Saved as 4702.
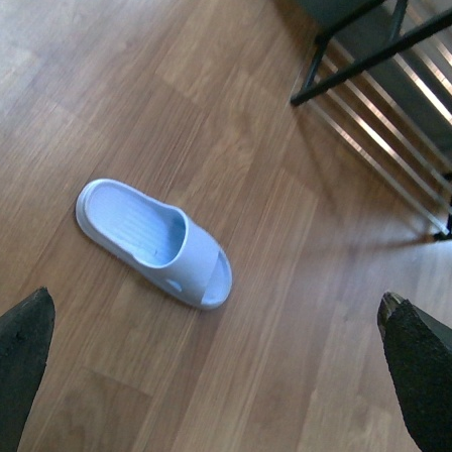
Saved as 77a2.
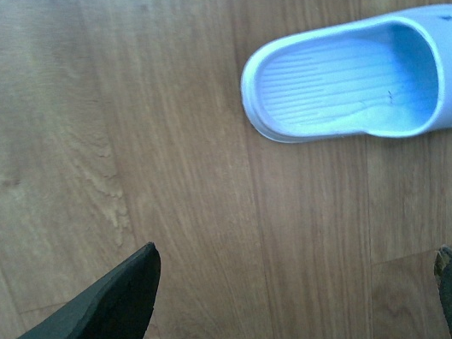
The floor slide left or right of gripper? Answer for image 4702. Left
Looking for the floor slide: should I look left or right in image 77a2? Right
